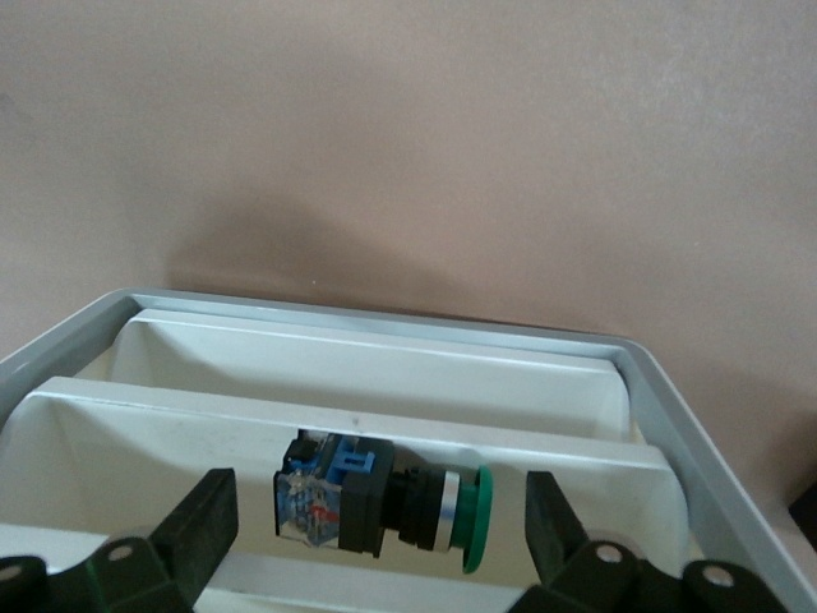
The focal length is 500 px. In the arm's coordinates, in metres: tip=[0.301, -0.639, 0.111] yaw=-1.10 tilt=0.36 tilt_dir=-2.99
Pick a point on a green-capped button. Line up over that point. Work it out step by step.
Green-capped button: pixel (382, 499)
Where the gripper would land: (381, 499)
Gap right in the image ~ 0.000 m
Gap up in the image ~ -0.002 m
Image right, in the arm's axes = (cos(yaw), sin(yaw)) = (cos(-1.10), sin(-1.10)) = (0.454, -0.891)
Image up, in the arm's axes = (-sin(yaw), cos(yaw)) = (0.891, 0.454)
Move = gap right * image right + gap up * image up = 0.000 * (0.454, -0.891) + (-0.002) * (0.891, 0.454) = (-0.002, -0.001) m
New position = tip + move = (0.301, -0.639) + (-0.002, -0.001) = (0.299, -0.640) m
Distance to move = sqrt((-0.002)**2 + (-0.001)**2) = 0.002 m
Lined up to begin with (within 0.02 m)? 0.002 < 0.02, so yes
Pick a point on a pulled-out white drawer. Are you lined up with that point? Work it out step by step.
Pulled-out white drawer: pixel (319, 410)
Where the gripper would land: (381, 499)
Gap right in the image ~ -0.029 m
Gap up in the image ~ 0.011 m
Image right, in the arm's axes = (cos(yaw), sin(yaw)) = (cos(-1.10), sin(-1.10)) = (0.454, -0.891)
Image up, in the arm's axes = (-sin(yaw), cos(yaw)) = (0.891, 0.454)
Move = gap right * image right + gap up * image up = -0.029 * (0.454, -0.891) + 0.011 * (0.891, 0.454) = (-0.003, 0.031) m
New position = tip + move = (0.301, -0.639) + (-0.003, 0.031) = (0.298, -0.608) m
Distance to move = sqrt((-0.003)**2 + 0.031**2) = 0.031 m
Lined up (within 0.02 m)? 0.031 >= 0.02, so no
